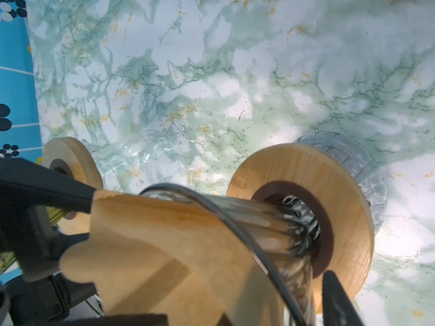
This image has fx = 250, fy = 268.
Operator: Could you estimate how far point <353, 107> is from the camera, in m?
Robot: 0.198 meters.
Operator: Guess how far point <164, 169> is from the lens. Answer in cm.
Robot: 40.4 centimeters.
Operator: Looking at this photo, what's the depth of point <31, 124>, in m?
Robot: 0.742 meters.
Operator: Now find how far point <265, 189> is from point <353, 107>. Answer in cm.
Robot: 12.0 centimeters.
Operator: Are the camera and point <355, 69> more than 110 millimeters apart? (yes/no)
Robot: Yes.
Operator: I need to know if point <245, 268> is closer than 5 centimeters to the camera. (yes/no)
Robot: No.
